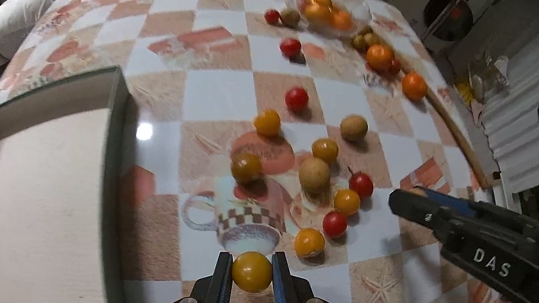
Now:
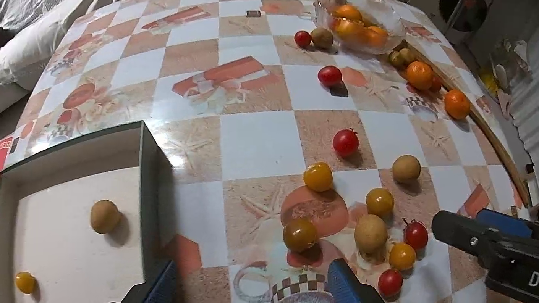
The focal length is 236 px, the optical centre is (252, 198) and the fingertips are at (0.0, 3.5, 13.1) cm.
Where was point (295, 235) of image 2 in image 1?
[240, 165]
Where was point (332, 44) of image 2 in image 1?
[298, 23]
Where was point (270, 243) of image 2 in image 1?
[219, 176]
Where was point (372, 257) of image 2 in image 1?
[316, 199]
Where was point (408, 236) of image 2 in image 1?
[353, 183]
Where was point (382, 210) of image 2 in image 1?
[327, 156]
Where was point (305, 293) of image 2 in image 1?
[249, 225]
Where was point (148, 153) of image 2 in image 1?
[119, 96]
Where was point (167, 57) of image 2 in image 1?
[147, 22]
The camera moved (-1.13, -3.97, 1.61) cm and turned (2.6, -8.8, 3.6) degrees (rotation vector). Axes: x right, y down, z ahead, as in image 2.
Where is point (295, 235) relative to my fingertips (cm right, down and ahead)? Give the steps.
Same point in image 1: (240, 165)
Lens distortion: small
Without the rotation = (240, 165) rotated by (-2.6, 8.8, -3.6) degrees = (275, 175)
Shift in y = 175 - 235 = -60 px
Pixels from centre = 175 - 198 = -23 px
Depth = (focal length × move down - pixels from centre × move ahead) / shift = (236 × (-3.97) - (-23) × 1.61) / (-60) = (-936.92 - (-37.03)) / (-60) = -899.89 / (-60) = 15.0 cm
Right of the camera = (x - centre x) × depth / focal length = (295 - 252) × 15.0 / 236 = 2.7 cm
Down from the camera = (y - centre y) × depth / focal length = (235 - 198) × 15.0 / 236 = 2.4 cm
From the fingertips = (right, down, depth) - fingertips = (2.7, 2.4, 15.0) - (0.0, 3.5, 13.1) = (2.7, -1.1, 1.9) cm
Between the fingers? no
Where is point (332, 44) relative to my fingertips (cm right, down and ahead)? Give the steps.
Same point in image 1: (298, 23)
Lens distortion: too large to triangulate
Estimated depth ≈ 22.5 cm
Right of the camera ≈ 9.4 cm
Down from the camera ≈ -18.3 cm
From the fingertips = (right, down, depth) - fingertips = (9.4, -18.3, 22.5) - (0.0, 3.5, 13.1) = (9.4, -21.8, 9.4) cm
Between the fingers? no
